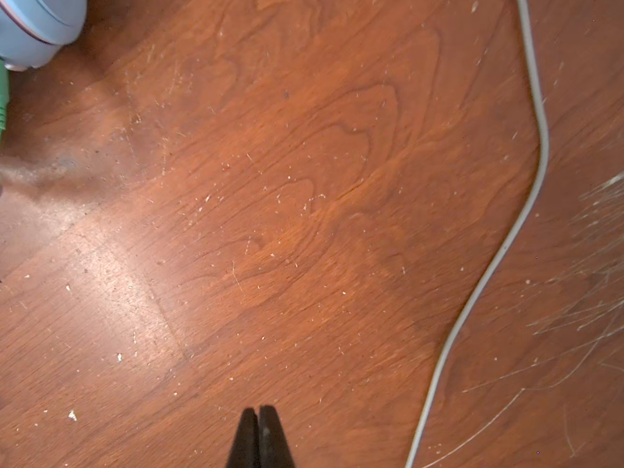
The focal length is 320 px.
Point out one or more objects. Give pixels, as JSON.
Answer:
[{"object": "white cable", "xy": [536, 194]}]

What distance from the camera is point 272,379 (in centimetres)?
22.3

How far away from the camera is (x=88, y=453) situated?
20.4 cm

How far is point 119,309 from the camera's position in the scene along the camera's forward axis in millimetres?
198

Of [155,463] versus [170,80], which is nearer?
[170,80]

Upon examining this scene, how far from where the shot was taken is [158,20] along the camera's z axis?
186 millimetres

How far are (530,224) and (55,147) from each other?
31.9 cm

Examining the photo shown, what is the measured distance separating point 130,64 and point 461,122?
0.214 m

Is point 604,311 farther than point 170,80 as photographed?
Yes

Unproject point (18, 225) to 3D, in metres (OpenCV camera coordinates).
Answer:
(-0.195, -0.006, 0.180)

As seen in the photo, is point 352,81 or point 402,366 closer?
point 352,81

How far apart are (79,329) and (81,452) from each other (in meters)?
0.090

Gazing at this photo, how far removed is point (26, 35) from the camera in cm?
12.9

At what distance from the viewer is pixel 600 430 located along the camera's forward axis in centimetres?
27.1

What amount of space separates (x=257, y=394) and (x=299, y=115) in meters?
0.183

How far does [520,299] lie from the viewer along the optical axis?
24.8cm

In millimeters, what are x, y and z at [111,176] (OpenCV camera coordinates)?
(-131, -35, 189)

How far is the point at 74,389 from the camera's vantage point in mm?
198
